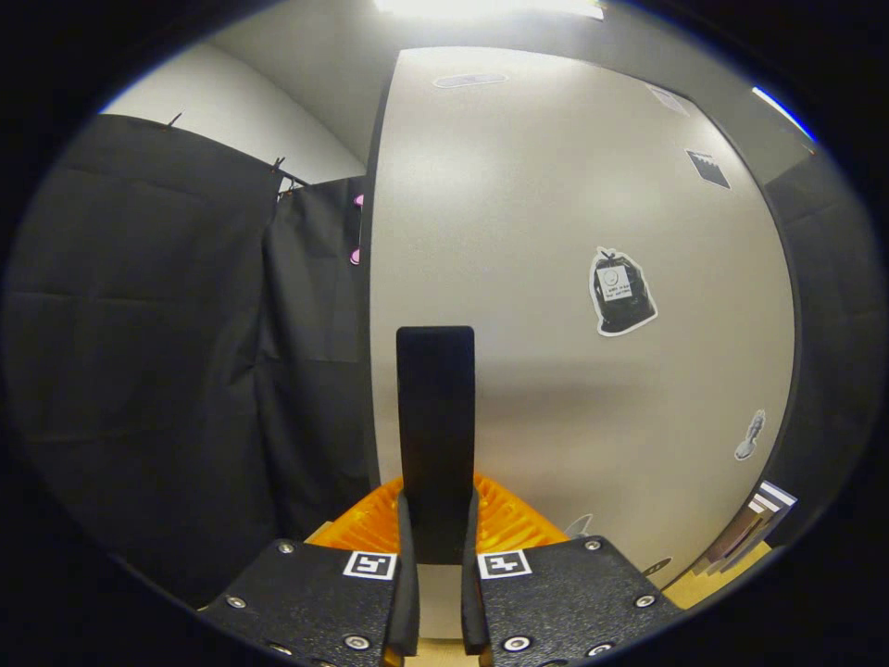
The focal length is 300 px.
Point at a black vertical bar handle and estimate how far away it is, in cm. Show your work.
Location: (435, 348)
Edges: (401, 446), (474, 444)
Size in pixels = √((474 − 401)² + (446 − 444)²) = 73 px
Actual size ≈ 3.1 cm
Depth = focal length × actual size / size in pixels = 300 × 3.1 / 73 = 12.7 cm
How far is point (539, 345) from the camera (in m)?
0.16
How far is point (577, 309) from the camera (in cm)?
15.5
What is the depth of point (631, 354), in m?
0.15
